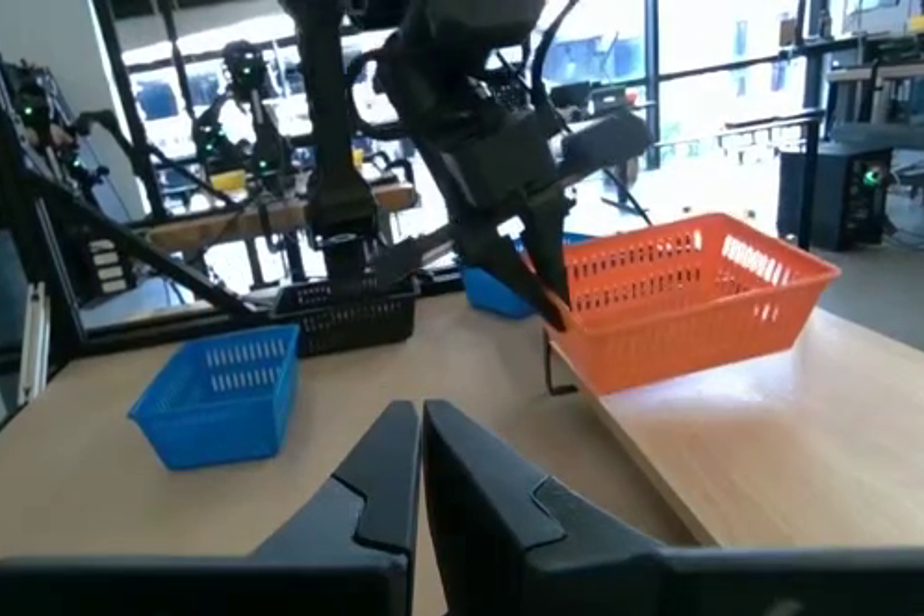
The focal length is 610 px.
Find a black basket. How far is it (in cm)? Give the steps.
Location: (353, 316)
Endpoints: (293, 322), (415, 304)
Apparent size = sqrt((415 - 293)**2 + (322 - 304)**2) = 123 px
True size ~ 13.4 cm
Distance from the camera = focal length * true size / apparent size = 610 * 13.4 / 123 = 66.5 cm
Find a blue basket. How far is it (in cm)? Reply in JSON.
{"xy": [214, 407], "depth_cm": 44.5}
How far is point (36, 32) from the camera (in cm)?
316.4
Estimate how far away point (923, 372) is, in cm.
36.0
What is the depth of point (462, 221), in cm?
35.8
